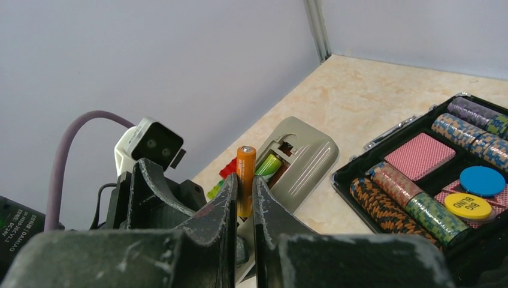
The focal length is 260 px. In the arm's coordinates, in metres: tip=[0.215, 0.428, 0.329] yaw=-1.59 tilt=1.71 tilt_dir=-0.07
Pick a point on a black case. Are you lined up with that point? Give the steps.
Black case: pixel (475, 256)
Where the gripper would land if lowered straight down: (247, 181)
Offset right in the picture ≈ 0.180 m
Offset up in the picture ≈ 0.042 m, after correcting for the viewing angle (in raw pixels, the point is below the landing spot)
Picture right, in the arm's axes = (cos(yaw), sin(yaw)) = (cos(-1.59), sin(-1.59)) = (-0.019, -1.000)
Picture up, in the arm's axes = (-sin(yaw), cos(yaw)) = (1.000, -0.019)
Move = offset right × picture right + offset up × picture up = 0.180 × (-0.019, -1.000) + 0.042 × (1.000, -0.019) = (0.039, -0.181) m
Target = tip + move = (0.215, 0.428) + (0.039, -0.181) = (0.254, 0.247) m
Length of the move = √(0.039² + (-0.181)²) = 0.185 m
Lined up (within 0.02 m)? 0.185 ≥ 0.02, so no
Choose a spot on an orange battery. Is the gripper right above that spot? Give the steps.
Orange battery: pixel (245, 152)
Where the gripper would land if lowered straight down: (247, 181)
Offset right in the picture ≈ 0.008 m
Offset up in the picture ≈ -0.001 m
Picture right, in the arm's axes = (cos(yaw), sin(yaw)) = (cos(-1.59), sin(-1.59)) = (-0.019, -1.000)
Picture up, in the arm's axes = (-sin(yaw), cos(yaw)) = (1.000, -0.019)
Move = offset right × picture right + offset up × picture up = 0.008 × (-0.019, -1.000) + (-0.001) × (1.000, -0.019) = (-0.001, -0.008) m
Target = tip + move = (0.215, 0.428) + (-0.001, -0.008) = (0.214, 0.420) m
Length of the move = √((-0.001)² + (-0.008)²) = 0.008 m
Lined up (within 0.02 m)? 0.008 < 0.02, so yes
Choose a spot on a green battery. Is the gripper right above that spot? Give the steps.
Green battery: pixel (272, 164)
Where the gripper would land if lowered straight down: (247, 181)
Offset right in the picture ≈ 0.014 m
Offset up in the picture ≈ 0.014 m
Picture right, in the arm's axes = (cos(yaw), sin(yaw)) = (cos(-1.59), sin(-1.59)) = (-0.019, -1.000)
Picture up, in the arm's axes = (-sin(yaw), cos(yaw)) = (1.000, -0.019)
Move = offset right × picture right + offset up × picture up = 0.014 × (-0.019, -1.000) + 0.014 × (1.000, -0.019) = (0.014, -0.014) m
Target = tip + move = (0.215, 0.428) + (0.014, -0.014) = (0.229, 0.414) m
Length of the move = √(0.014² + (-0.014)²) = 0.01980 m
Lined up (within 0.02 m)? 0.01980 < 0.02, so yes
